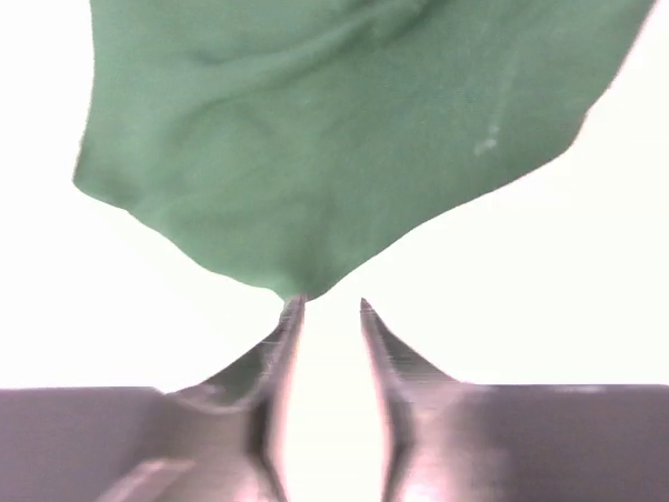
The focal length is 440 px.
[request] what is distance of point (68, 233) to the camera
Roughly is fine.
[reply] In this image, the depth of point (68, 233) is roughly 26 centimeters.
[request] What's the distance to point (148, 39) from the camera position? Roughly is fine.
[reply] The camera sees point (148, 39) at a depth of 22 centimeters.
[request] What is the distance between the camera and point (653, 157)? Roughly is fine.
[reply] Seen from the camera, point (653, 157) lies at a depth of 16 centimeters.
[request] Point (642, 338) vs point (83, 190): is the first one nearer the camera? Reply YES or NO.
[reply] YES.
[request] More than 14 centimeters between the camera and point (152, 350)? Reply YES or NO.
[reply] YES.
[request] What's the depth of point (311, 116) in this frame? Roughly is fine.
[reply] Point (311, 116) has a depth from the camera of 20 centimeters.
